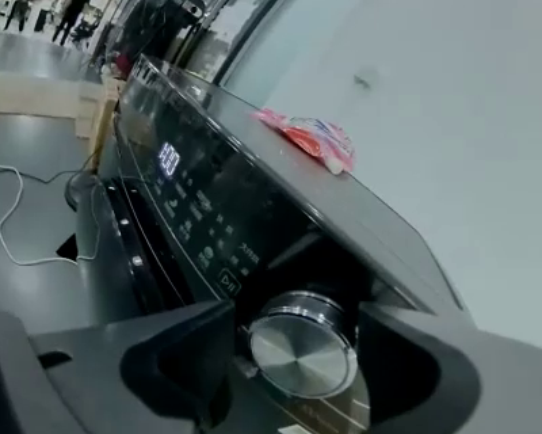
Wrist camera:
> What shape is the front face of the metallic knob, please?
The front face of the knob is round.
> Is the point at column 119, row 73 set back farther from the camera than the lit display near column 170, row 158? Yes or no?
yes
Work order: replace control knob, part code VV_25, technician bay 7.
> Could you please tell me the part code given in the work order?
The part code given in the work order is VV_25.
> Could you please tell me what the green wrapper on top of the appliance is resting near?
The wrapper on top of the appliance is actually pink and red rather than green, and it lies near the pale wall.
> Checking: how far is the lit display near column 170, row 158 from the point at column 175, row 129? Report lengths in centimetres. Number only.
2.7
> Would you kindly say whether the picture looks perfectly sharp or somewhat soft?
The picture looks somewhat soft, with fine details blurred.
